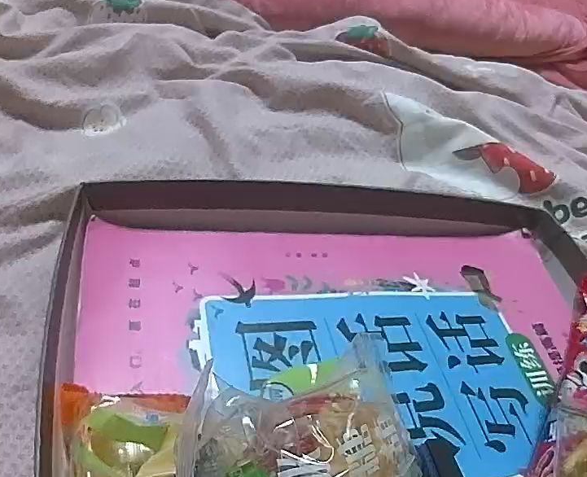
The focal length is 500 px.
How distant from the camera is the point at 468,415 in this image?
0.21 m

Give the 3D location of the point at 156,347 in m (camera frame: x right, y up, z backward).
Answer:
(-0.059, -0.045, -0.206)

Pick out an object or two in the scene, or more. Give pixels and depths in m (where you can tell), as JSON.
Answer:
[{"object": "clear pastry packet", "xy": [301, 461]}, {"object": "shallow dark-rimmed box", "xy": [65, 283], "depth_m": 0.197}]

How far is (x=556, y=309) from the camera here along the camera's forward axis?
281 mm

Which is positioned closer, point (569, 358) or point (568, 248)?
point (569, 358)

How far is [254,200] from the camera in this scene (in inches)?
10.84

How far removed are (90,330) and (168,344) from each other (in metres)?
0.04

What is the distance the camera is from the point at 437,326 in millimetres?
250

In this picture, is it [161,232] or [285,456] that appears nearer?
[285,456]

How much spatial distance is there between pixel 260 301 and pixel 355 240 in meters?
0.08

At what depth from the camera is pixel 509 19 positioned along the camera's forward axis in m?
0.75

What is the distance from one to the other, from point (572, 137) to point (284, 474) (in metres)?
0.54

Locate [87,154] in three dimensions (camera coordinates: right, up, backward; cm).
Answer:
(-13.2, 5.8, -30.4)

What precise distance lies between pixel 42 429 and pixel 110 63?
1.064ft

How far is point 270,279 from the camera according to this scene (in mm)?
253

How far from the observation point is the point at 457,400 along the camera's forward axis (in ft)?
0.70

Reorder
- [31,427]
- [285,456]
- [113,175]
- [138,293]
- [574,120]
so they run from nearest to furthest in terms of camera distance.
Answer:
[285,456] → [31,427] → [138,293] → [113,175] → [574,120]

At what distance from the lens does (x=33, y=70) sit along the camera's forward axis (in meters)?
0.33
